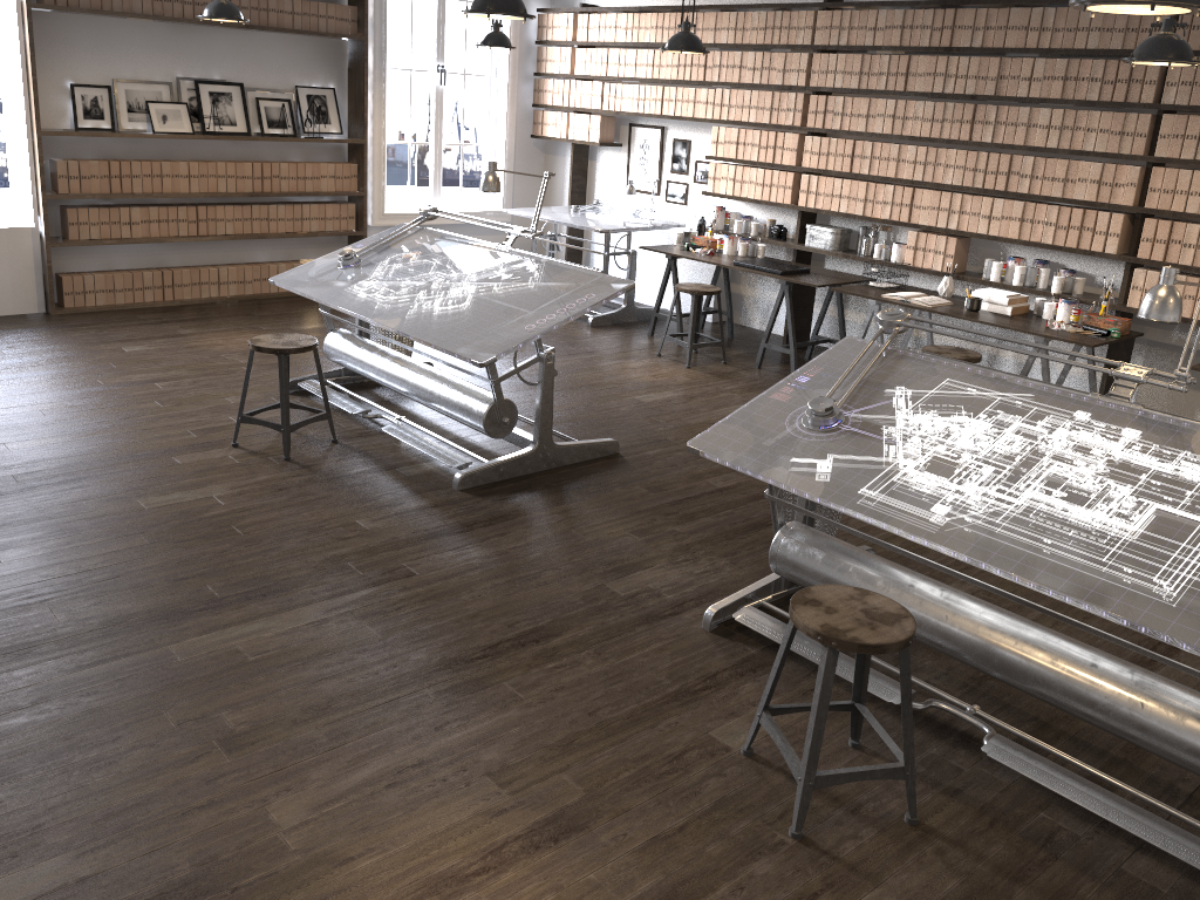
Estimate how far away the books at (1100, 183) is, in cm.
592.8
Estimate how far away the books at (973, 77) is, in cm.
637.9
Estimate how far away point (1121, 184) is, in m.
5.80
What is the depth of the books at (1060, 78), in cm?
599.3
